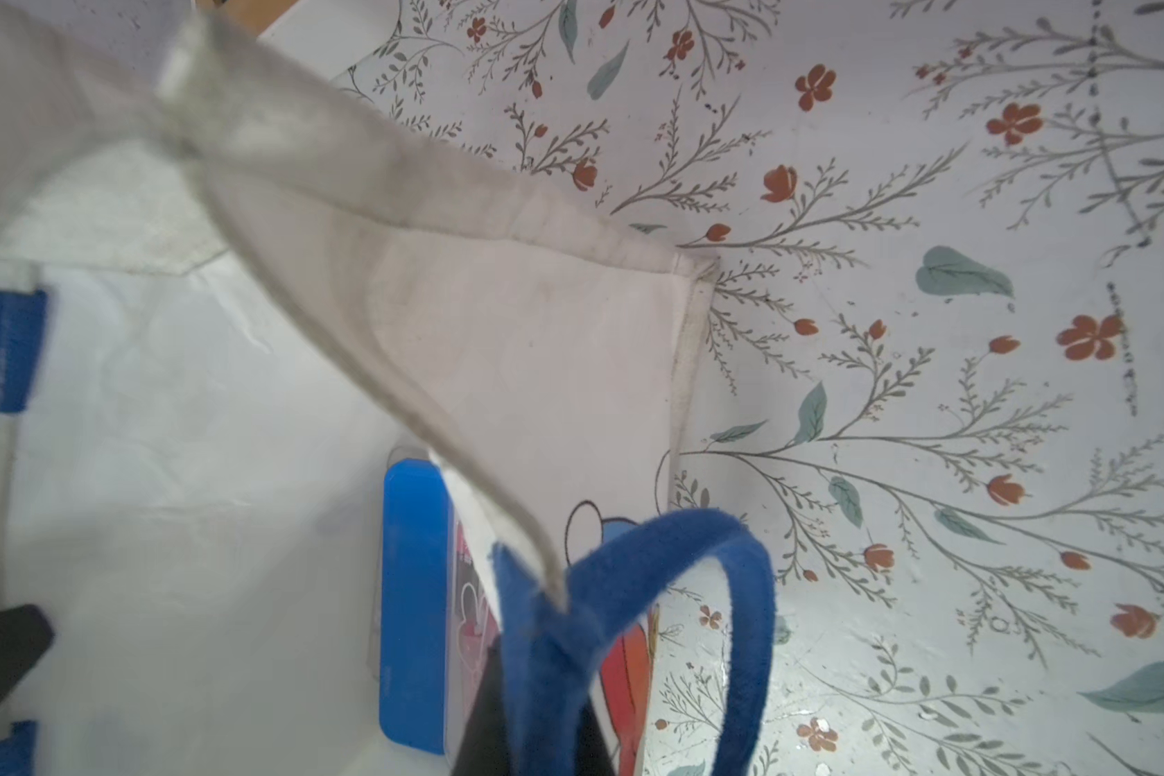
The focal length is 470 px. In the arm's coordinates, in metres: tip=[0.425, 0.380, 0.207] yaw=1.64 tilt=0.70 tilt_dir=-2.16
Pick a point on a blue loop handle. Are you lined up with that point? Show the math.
Blue loop handle: pixel (555, 646)
Spot straight below the gripper: (728, 487)
Gap right in the picture ≈ 0.013 m (measured in the arm's xy plane; from this camera angle, the point appears left of the landing spot)
Gap up in the picture ≈ 0.015 m (measured in the arm's xy plane; from this camera angle, the point appears below the landing spot)
Picture right, in the arm's axes = (cos(yaw), sin(yaw)) = (cos(1.64), sin(1.64)) = (-0.069, 0.998)
Picture up, in the arm's axes = (-sin(yaw), cos(yaw)) = (-0.998, -0.069)
Move = gap right * picture right + gap up * picture up = 0.013 * (-0.069, 0.998) + 0.015 * (-0.998, -0.069) = (-0.016, 0.012) m
Target = tip + move = (0.425, 0.380) + (-0.016, 0.012) = (0.409, 0.392) m
Length of the move = sqrt((-0.016)^2 + 0.012^2) = 0.02000 m
Lined up (within 0.02 m)? 0.02000 >= 0.02, so no
